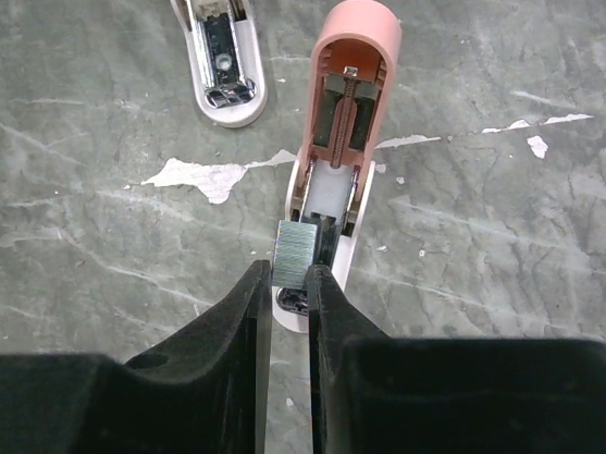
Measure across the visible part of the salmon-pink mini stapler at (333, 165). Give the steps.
Actual span ≈ 2.6 cm
Endpoints: (297, 158), (373, 173)
Span in the image = sqrt((373 - 297)^2 + (173 - 158)^2) = 77 px
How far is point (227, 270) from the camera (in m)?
0.183
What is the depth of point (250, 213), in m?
0.184
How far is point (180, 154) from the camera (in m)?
0.187
